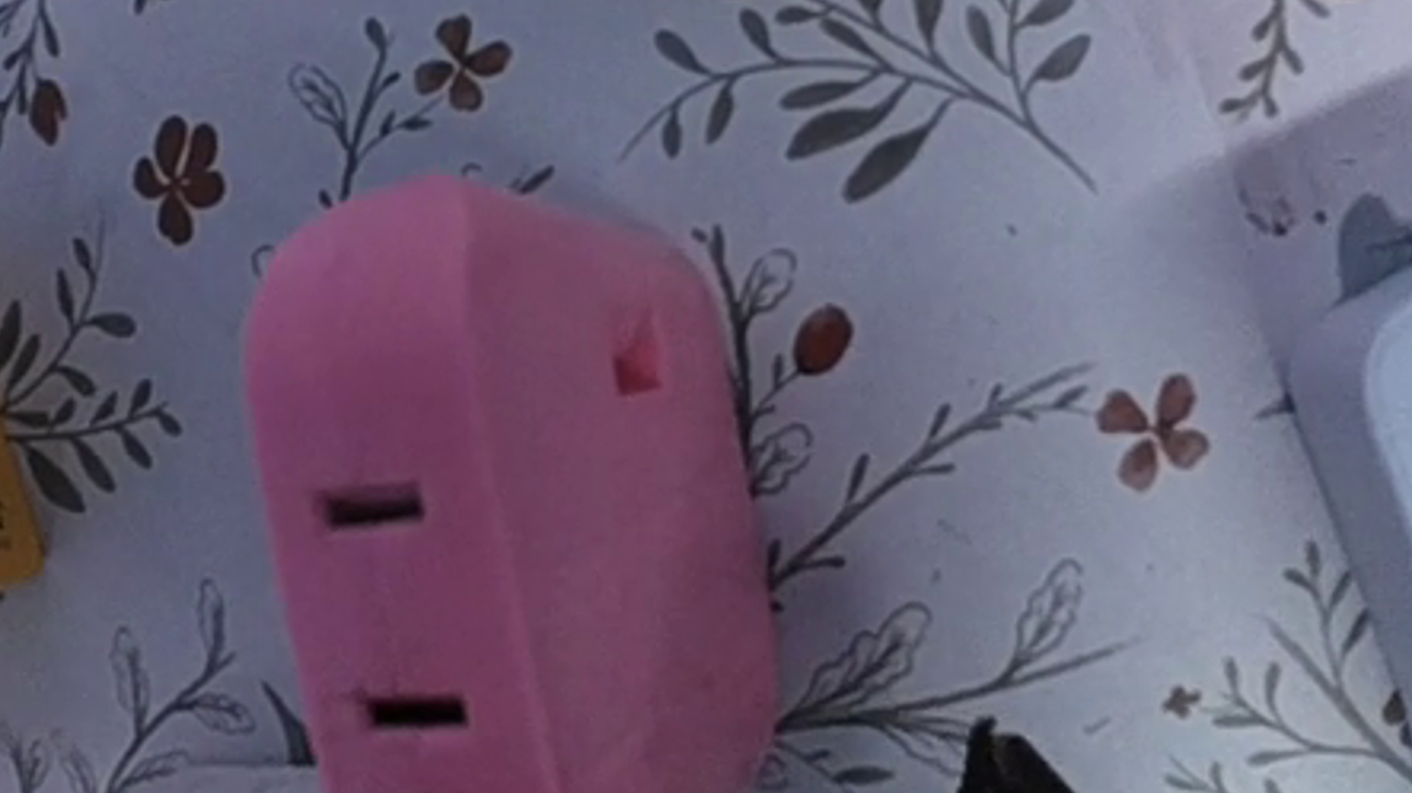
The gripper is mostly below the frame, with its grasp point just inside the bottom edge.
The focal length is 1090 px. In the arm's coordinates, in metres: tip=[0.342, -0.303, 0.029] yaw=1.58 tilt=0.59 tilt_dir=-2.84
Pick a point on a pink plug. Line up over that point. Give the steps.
Pink plug: pixel (517, 574)
Going straight down, the gripper lands at: (701, 787)
Offset right in the image ~ -0.004 m
Offset up in the image ~ 0.029 m
Image right, in the arm's axes = (cos(yaw), sin(yaw)) = (cos(1.58), sin(1.58)) = (-0.009, 1.000)
Image up, in the arm's axes = (-sin(yaw), cos(yaw)) = (-1.000, -0.009)
Move = offset right * image right + offset up * image up = -0.004 * (-0.009, 1.000) + 0.029 * (-1.000, -0.009) = (-0.029, -0.004) m
Goal = tip + move = (0.342, -0.303) + (-0.029, -0.004) = (0.313, -0.307) m
Distance to move = sqrt((-0.029)**2 + (-0.004)**2) = 0.029 m
Lined up before moving (within 0.02 m)? 0.029 >= 0.02, so no
